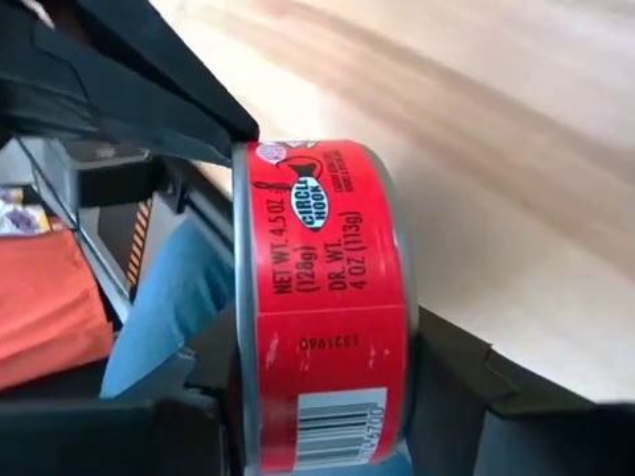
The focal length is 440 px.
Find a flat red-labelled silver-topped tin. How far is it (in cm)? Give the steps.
Position in the image: (323, 311)
Endpoints: (236, 311), (415, 301)
Size in the image = √((415 − 236)² + (311 − 301)²) = 179 px
Real size ≈ 3.2 cm
Distance = focal length × real size / size in the image = 440 × 3.2 / 179 = 7.9 cm
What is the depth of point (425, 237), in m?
0.152
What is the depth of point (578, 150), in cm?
11.4
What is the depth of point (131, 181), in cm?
24.3
